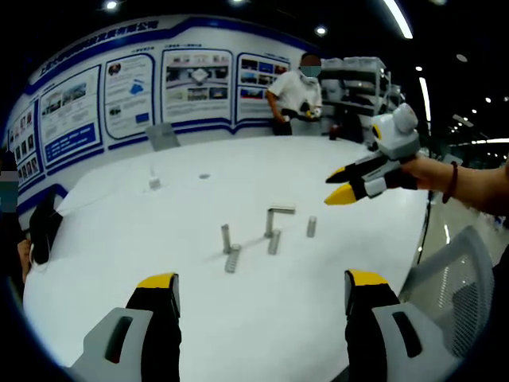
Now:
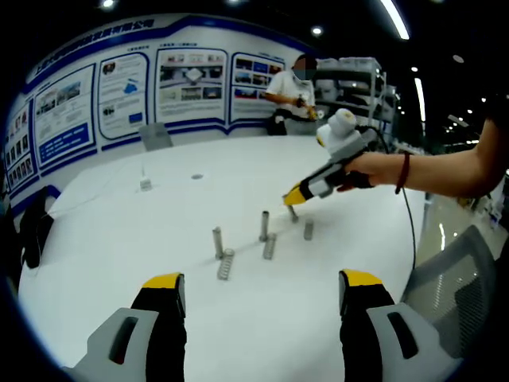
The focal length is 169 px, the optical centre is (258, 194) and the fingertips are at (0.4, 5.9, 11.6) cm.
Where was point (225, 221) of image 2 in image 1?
[232, 218]
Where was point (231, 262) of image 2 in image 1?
[237, 256]
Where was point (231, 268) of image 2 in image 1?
[237, 262]
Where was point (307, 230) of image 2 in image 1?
[310, 227]
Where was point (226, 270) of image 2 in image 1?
[233, 264]
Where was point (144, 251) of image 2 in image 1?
[153, 248]
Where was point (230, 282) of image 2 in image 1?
[236, 275]
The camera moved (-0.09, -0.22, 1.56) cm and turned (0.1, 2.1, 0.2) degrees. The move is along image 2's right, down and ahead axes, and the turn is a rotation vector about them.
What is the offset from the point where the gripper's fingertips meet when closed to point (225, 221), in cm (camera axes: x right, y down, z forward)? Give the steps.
Match in image 1: (232, 218)
Lens distortion: small
With the camera's turn undone = (232, 218) rotated by (-0.1, -2.1, -0.2) degrees = (226, 219)
Shift in y = 219 - 221 = -2 px, too small to triangulate
Depth ≈ 33.6 cm
Right of the camera = (x - centre x) · depth / focal length = (225 - 258) · 33.6 / 169 = -6.6 cm
Down from the camera = (y - centre y) · depth / focal length = (221 - 194) · 33.6 / 169 = 5.4 cm
Offset = (right, down, depth) - fingertips = (-6.6, 5.4, 33.6) - (0.4, 5.9, 11.6) = (-7.0, -0.5, 22.0) cm
If I closed now, would that point be between the fingertips? no
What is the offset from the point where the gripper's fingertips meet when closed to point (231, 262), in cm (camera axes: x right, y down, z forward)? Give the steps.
Match in image 1: (237, 256)
Lens distortion: small
With the camera's turn undone = (237, 256) rotated by (-0.1, -2.1, -0.2) degrees = (231, 257)
Shift in y = 257 - 262 = -5 px, too small to triangulate
Depth ≈ 24.5 cm
Right of the camera ≈ -4.2 cm
Down from the camera ≈ 10.5 cm
Offset = (right, down, depth) - fingertips = (-4.2, 10.5, 24.5) - (0.4, 5.9, 11.6) = (-4.6, 4.6, 12.9) cm
If I closed now, would that point be between the fingertips? no
